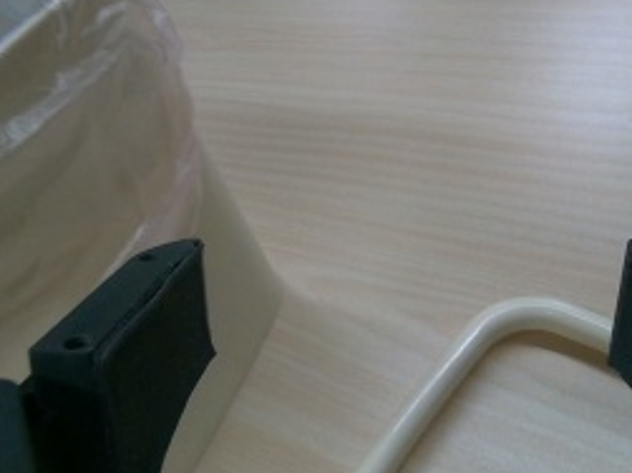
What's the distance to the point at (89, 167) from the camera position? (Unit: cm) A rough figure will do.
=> 14
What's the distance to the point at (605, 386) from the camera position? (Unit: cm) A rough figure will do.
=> 17
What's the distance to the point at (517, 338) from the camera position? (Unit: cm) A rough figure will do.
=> 19
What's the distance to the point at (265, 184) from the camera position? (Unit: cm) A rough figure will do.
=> 29
